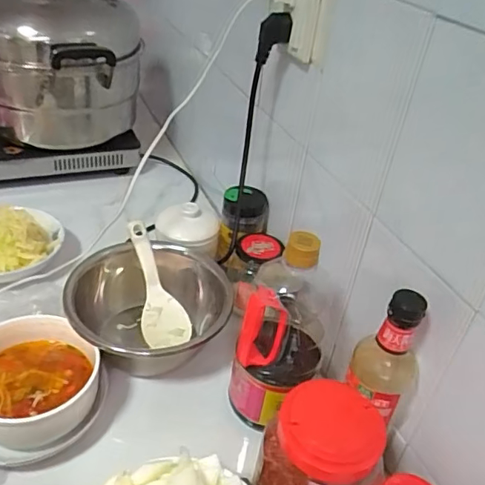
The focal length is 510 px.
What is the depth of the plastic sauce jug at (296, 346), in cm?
56.1
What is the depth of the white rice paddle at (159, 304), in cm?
71.8
